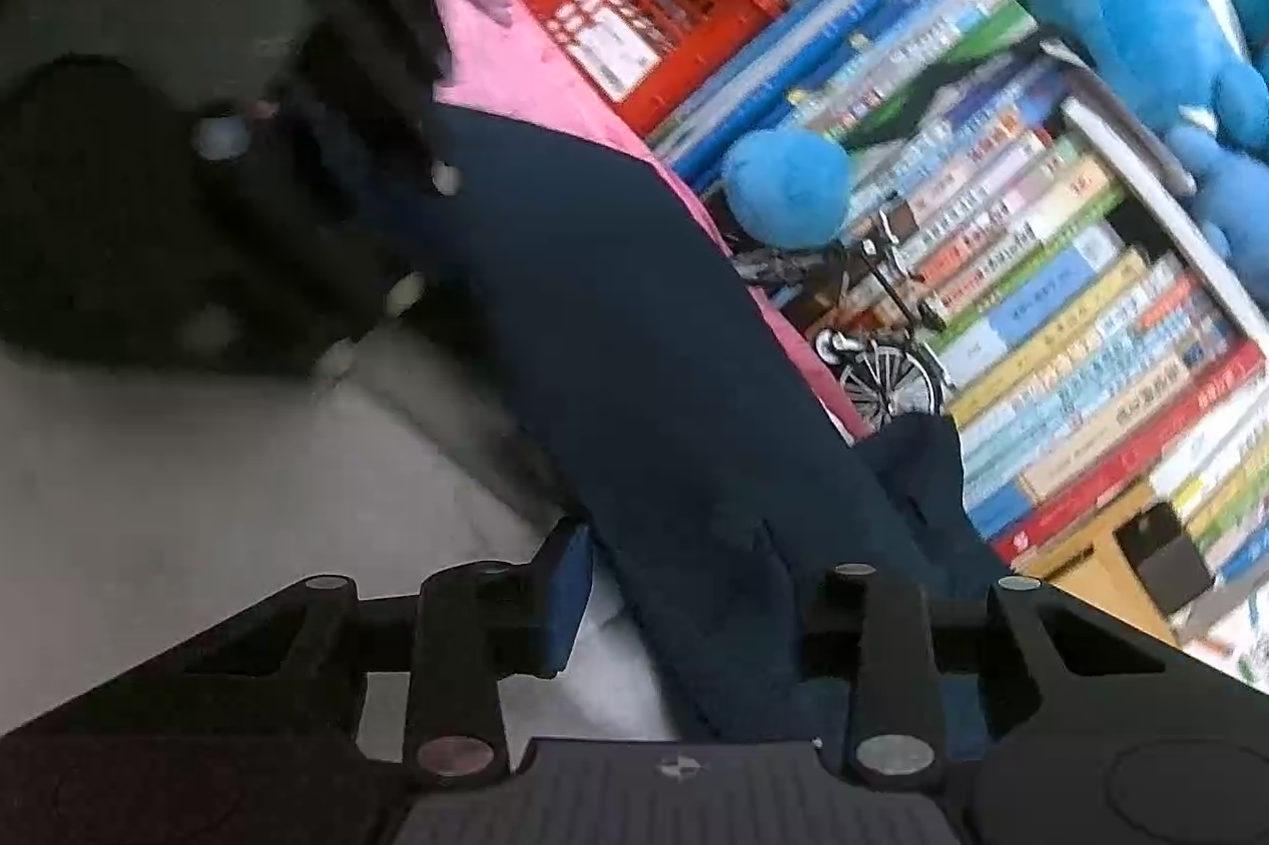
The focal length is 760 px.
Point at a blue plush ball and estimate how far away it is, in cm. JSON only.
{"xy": [787, 182], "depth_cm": 41.6}
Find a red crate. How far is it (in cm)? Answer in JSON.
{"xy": [648, 10], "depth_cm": 46.9}
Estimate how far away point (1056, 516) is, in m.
0.396
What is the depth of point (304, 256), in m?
0.120
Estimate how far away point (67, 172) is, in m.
0.076
